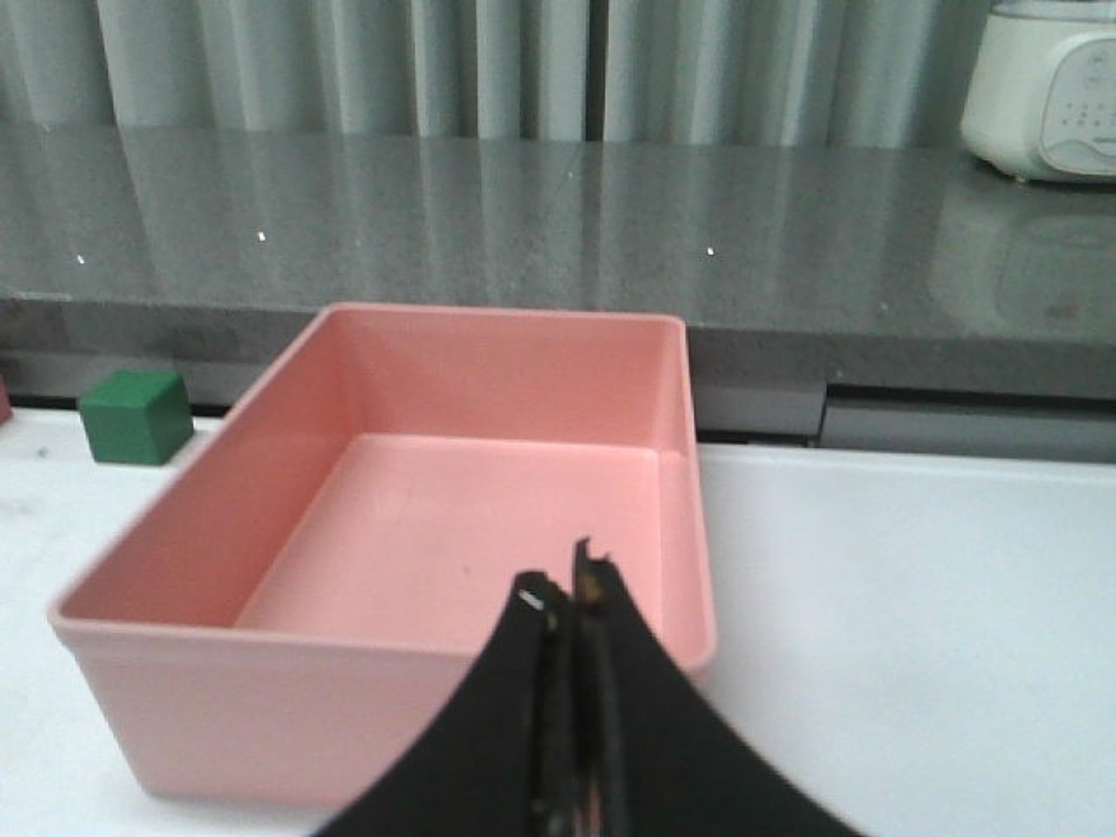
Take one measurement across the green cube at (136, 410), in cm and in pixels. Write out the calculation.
Physical span ≈ 6.3 cm
Edges: (136, 372), (136, 462)
Span in the image = 462 - 372 = 90 px
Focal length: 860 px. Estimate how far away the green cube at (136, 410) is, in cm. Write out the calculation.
Depth = focal length · physical span / span in the image = 860 · 6.3 / 90 = 60.2 cm
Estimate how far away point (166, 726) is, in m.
0.331
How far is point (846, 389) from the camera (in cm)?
60.7
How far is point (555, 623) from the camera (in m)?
0.097
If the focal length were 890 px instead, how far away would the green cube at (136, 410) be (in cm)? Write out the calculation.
Depth = focal length · physical span / span in the image = 890 · 6.3 / 90 = 62.3 cm
